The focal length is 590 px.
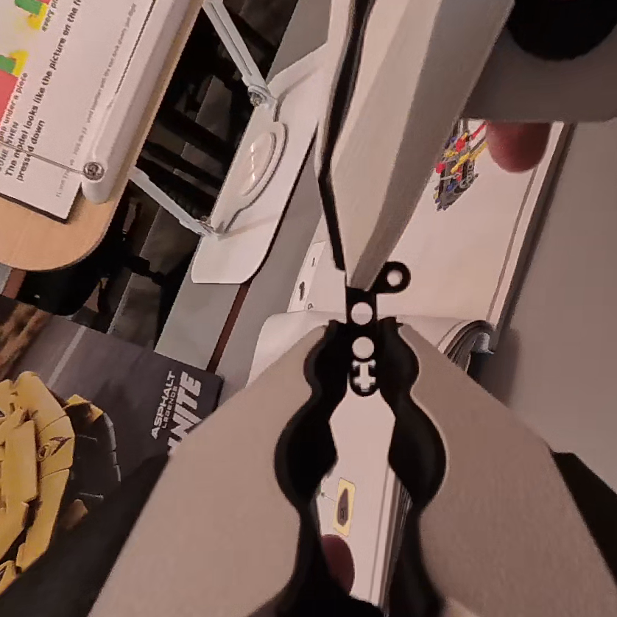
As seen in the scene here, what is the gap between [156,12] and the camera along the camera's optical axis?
0.430 m

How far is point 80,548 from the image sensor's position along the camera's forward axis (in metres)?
0.078

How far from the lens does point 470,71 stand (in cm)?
10.7

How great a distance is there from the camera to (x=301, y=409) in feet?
0.343

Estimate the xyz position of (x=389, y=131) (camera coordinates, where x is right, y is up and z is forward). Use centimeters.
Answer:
(1.6, 3.1, 11.5)

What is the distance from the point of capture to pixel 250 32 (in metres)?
1.531

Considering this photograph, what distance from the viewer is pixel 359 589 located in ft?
0.750

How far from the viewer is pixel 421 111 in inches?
4.37

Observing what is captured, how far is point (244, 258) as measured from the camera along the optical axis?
52.0 centimetres

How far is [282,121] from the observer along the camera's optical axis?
56.8cm
